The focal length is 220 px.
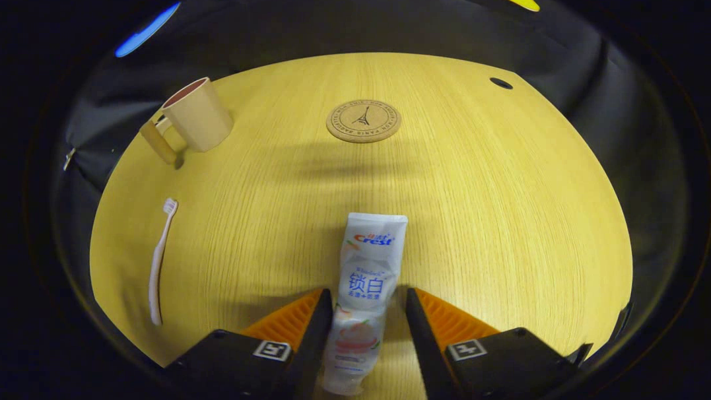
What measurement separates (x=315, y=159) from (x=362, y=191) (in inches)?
2.61

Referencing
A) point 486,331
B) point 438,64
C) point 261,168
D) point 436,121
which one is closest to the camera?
point 486,331

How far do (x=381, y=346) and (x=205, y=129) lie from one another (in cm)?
32.8

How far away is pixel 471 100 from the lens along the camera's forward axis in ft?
0.890

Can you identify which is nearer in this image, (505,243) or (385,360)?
(385,360)

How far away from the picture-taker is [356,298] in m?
0.116

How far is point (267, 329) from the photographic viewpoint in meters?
0.084

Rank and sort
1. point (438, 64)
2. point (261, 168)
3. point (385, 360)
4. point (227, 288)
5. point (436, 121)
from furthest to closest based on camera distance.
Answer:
point (438, 64)
point (436, 121)
point (261, 168)
point (227, 288)
point (385, 360)

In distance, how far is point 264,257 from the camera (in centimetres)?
16.4

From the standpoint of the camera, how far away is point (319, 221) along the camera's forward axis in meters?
0.180

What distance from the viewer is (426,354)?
74 mm

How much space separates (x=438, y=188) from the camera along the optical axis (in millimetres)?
192

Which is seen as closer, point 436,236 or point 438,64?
point 436,236

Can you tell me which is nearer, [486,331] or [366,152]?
[486,331]

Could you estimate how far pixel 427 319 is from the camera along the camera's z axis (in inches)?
3.79

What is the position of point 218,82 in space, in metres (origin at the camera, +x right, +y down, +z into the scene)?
(-0.373, -0.357, 0.392)

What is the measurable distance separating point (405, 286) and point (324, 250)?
7.3 centimetres

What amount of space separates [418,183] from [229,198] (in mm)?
195

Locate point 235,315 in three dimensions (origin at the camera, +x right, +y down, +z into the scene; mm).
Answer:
(-106, 112, 136)

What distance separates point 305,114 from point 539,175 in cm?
32.3

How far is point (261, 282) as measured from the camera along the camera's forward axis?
0.152m

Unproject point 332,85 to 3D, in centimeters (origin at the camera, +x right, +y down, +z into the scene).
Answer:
(-4.1, -21.5, 30.3)

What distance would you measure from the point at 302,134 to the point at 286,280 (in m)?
0.184
